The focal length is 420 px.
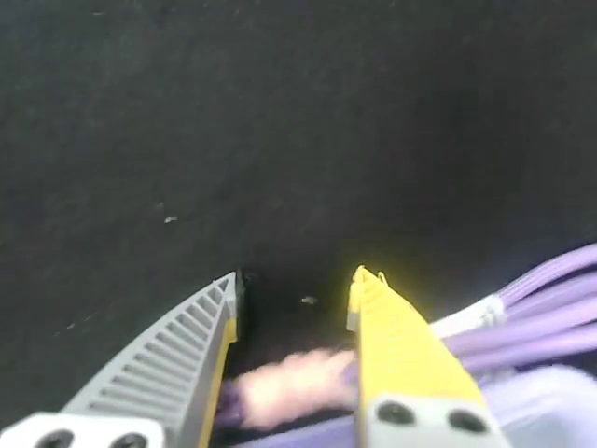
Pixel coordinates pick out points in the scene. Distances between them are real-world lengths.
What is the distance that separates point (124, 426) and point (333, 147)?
0.104 metres

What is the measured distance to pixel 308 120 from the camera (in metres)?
0.144

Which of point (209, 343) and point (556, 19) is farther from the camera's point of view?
point (556, 19)

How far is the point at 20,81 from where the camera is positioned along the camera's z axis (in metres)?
0.133

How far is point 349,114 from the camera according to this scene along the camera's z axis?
0.145m

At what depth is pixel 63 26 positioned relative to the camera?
5.30 inches

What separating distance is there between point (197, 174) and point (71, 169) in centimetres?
3.9

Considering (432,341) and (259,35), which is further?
(259,35)

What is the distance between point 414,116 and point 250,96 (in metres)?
0.057

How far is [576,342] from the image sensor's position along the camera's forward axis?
5.26 inches

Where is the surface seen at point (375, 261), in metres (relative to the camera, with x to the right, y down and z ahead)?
(0.030, 0.015, 0.148)

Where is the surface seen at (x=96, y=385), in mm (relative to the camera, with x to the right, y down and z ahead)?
(-38, 33, 84)

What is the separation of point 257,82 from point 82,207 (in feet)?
0.229

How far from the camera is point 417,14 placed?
14.7cm

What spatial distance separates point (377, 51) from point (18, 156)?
0.121 meters

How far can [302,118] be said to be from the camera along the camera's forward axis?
14.4cm

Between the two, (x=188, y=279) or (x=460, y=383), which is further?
(x=188, y=279)

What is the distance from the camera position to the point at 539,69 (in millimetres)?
153

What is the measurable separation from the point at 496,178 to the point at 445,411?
101mm

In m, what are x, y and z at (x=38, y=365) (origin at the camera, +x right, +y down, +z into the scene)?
(-0.079, 0.046, 0.134)

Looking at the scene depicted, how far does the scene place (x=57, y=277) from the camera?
135 mm
